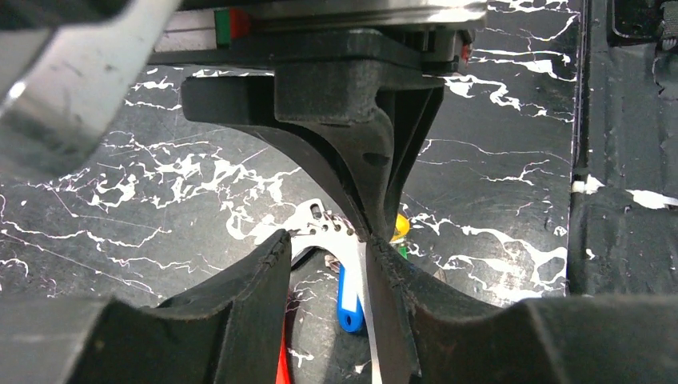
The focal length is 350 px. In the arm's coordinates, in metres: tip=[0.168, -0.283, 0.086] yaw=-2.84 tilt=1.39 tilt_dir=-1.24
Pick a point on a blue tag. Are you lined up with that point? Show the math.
Blue tag: at (349, 296)
Spot straight below the gripper: (327, 236)
Error right in the image ≈ 0.001 m
Error up in the image ≈ -0.013 m
Image right, in the arm's axes = (cos(yaw), sin(yaw)) = (cos(-2.84), sin(-2.84)) = (-0.955, -0.297)
Image up, in the arm's axes = (-sin(yaw), cos(yaw)) = (0.297, -0.955)
Move = error right × image right + error up × image up = 0.001 × (-0.955, -0.297) + (-0.013) × (0.297, -0.955) = (-0.005, 0.012) m
Goal = tip + move = (0.168, -0.283) + (-0.005, 0.012) = (0.163, -0.271) m
Length of the move = √((-0.005)² + 0.012²) = 0.013 m
Lined up (within 0.02 m)? 0.013 < 0.02, so yes
